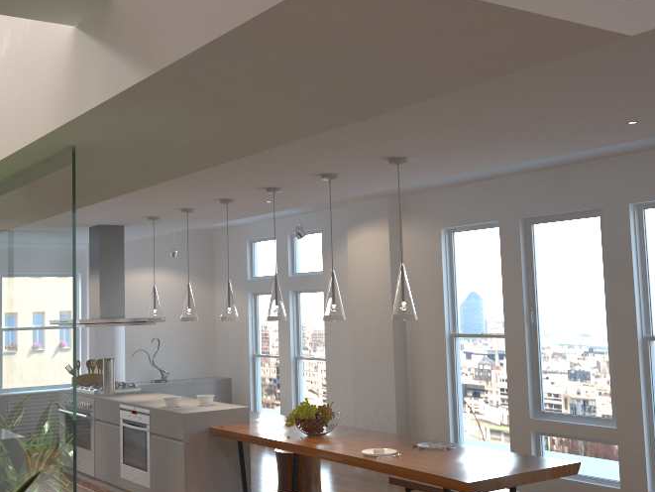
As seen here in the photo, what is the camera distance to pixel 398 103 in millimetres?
2787

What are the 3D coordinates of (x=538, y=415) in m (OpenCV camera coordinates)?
(1.76, 1.41, 7.44)

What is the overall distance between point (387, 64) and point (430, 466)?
3.29 m

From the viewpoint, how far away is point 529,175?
7.46m

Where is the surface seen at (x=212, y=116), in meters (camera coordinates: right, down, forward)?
(-0.38, -0.43, 2.88)

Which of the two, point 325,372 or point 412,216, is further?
point 325,372

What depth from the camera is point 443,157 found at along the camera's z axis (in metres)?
5.43

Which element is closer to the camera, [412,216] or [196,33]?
[196,33]

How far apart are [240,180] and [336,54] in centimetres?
394

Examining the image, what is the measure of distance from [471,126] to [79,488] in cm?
563

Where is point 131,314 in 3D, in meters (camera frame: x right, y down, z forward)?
(-2.52, 0.88, 11.26)

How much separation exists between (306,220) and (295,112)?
733cm

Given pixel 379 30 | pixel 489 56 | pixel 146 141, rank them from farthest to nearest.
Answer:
pixel 146 141 > pixel 489 56 > pixel 379 30

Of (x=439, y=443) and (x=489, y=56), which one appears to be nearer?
(x=489, y=56)

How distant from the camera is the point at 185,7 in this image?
2177 mm

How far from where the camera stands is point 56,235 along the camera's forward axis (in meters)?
3.40

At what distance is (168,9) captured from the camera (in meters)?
2.26

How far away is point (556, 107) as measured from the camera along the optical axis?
13.5 feet

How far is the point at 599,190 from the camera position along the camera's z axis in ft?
22.6

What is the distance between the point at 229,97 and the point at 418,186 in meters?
5.65

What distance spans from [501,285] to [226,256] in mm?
4839

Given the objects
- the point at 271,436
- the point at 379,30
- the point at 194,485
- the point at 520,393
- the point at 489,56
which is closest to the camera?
the point at 379,30

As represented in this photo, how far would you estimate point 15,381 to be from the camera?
3.82 m
